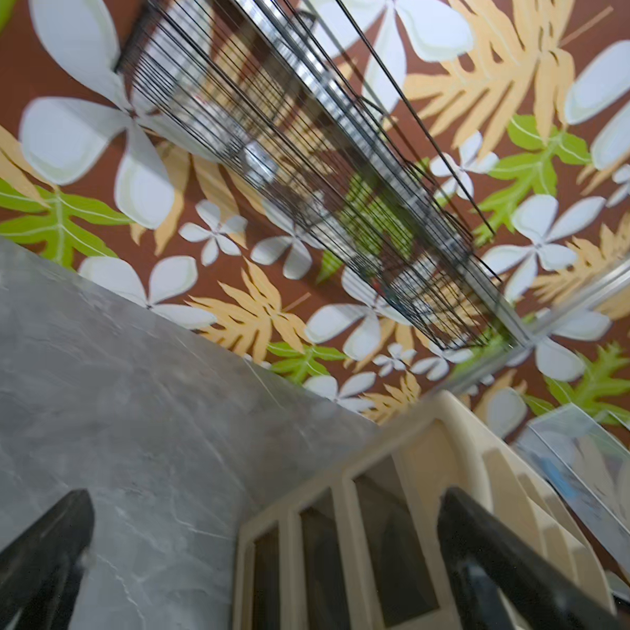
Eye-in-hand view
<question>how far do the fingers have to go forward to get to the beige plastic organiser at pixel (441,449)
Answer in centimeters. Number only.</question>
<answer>14.0</answer>
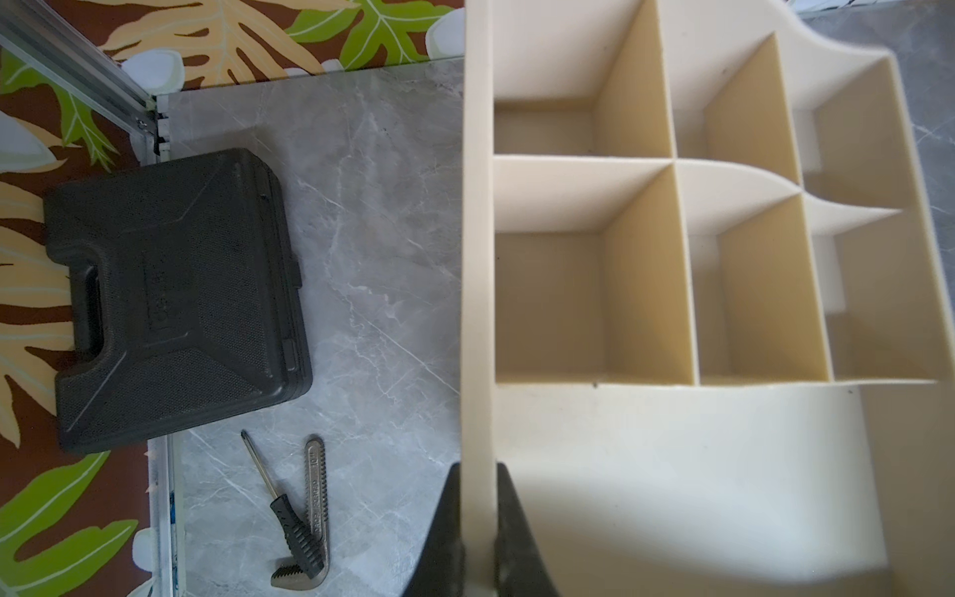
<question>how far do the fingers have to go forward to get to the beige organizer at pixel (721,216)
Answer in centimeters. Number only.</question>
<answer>7.9</answer>
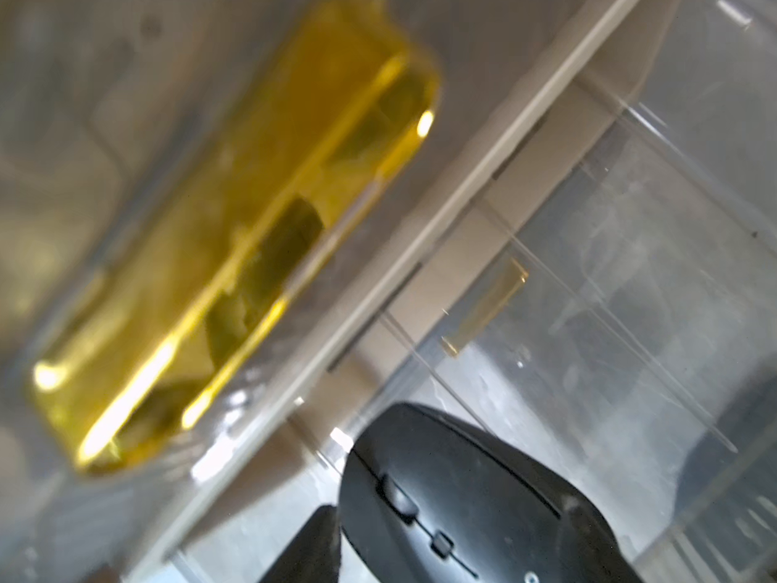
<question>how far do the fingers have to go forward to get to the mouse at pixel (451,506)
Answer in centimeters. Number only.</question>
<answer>2.6</answer>
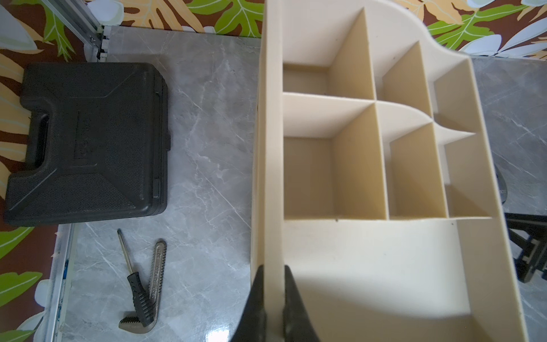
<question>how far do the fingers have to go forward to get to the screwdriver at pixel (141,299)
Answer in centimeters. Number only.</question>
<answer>11.2</answer>
